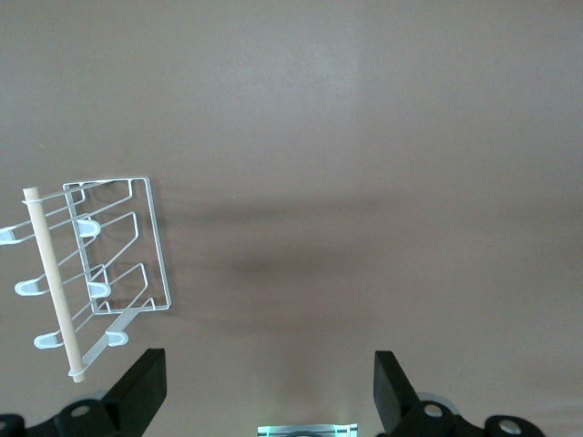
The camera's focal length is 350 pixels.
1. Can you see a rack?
yes
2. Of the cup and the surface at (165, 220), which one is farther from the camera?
no cup visible
